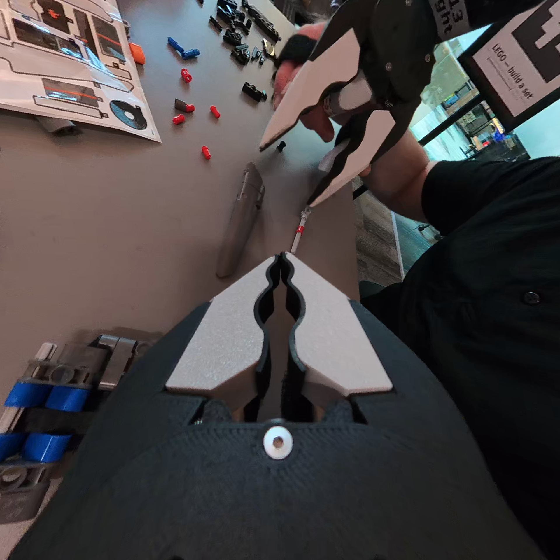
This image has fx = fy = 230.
- depth to the thin axle at [300, 230]: 9 inches
- range point [550, 362] to the thin axle at [300, 230]: 10 inches
- depth difference (point [511, 199] farther than point [550, 362]): 3 inches
- point [528, 87] z-depth: 23 inches
